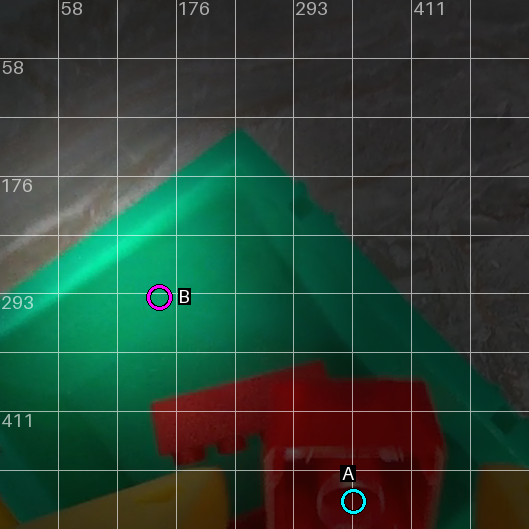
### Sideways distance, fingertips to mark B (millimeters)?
71 mm to the left

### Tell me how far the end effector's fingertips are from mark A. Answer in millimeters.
about 12 mm

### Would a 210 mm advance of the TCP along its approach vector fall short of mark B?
nope

